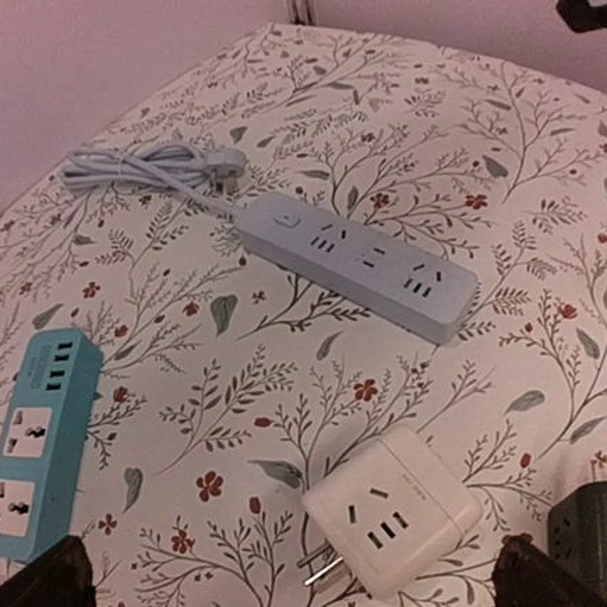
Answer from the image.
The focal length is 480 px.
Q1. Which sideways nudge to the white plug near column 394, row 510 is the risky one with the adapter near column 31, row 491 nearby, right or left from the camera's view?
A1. Left.

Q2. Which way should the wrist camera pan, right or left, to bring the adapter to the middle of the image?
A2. Left.

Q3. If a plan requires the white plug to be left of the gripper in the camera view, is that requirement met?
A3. No.

